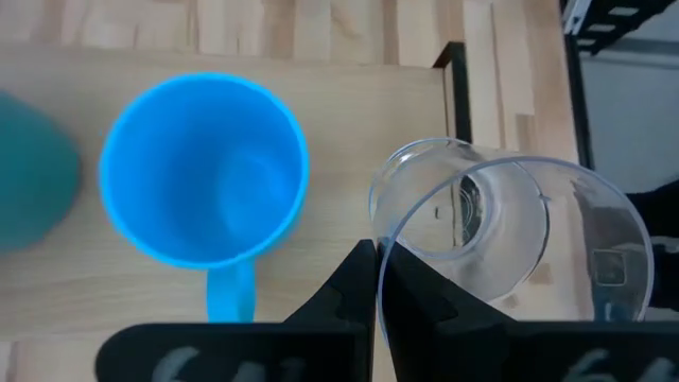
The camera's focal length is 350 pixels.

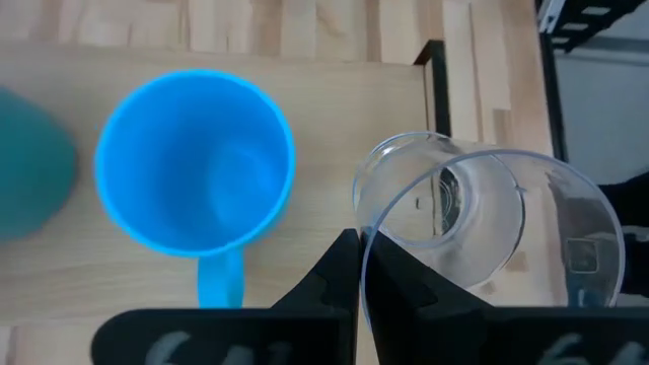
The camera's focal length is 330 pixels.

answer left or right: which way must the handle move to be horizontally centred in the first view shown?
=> right
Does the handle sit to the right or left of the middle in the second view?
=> left
